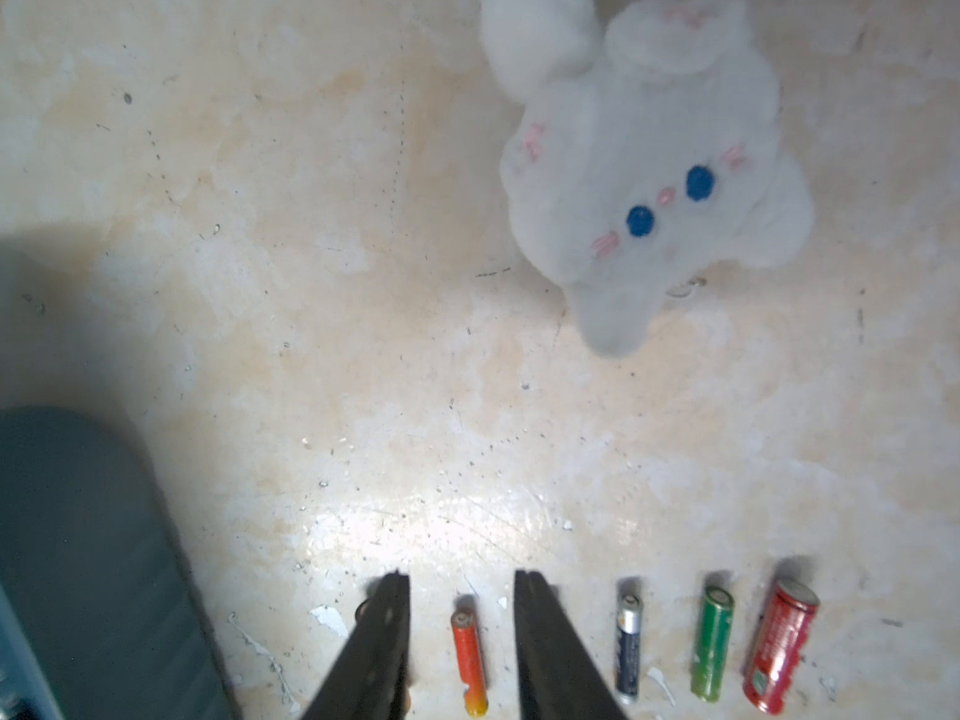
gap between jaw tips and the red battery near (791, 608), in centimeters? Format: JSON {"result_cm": 14}
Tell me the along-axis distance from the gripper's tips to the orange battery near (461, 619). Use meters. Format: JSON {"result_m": 0.05}
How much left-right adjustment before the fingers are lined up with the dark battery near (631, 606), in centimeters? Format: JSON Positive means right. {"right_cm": 7}
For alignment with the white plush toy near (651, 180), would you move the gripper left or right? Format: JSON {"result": "right"}
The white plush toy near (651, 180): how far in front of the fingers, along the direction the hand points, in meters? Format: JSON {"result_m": 0.05}
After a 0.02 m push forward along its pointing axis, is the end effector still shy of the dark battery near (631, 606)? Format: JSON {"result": true}
